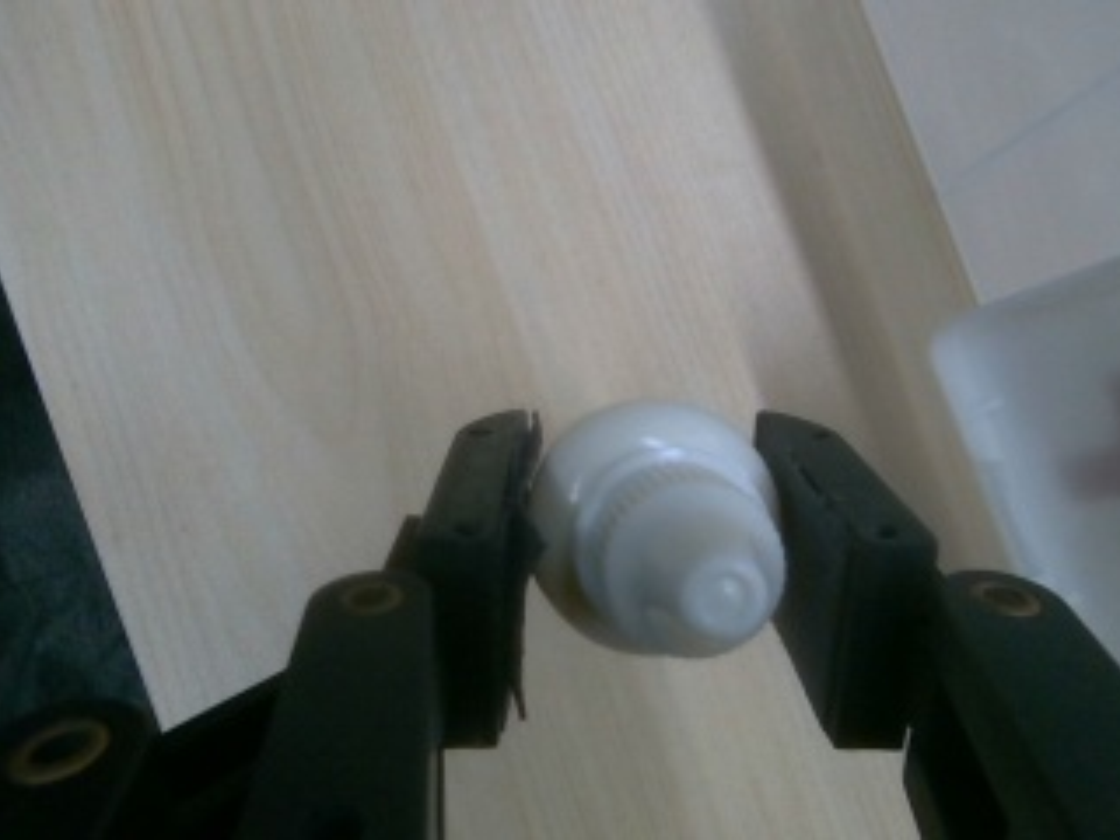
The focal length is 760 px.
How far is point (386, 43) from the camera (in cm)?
17.6
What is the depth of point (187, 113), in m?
0.176
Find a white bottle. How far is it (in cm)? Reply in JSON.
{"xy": [659, 572], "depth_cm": 7.5}
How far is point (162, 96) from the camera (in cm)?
17.6
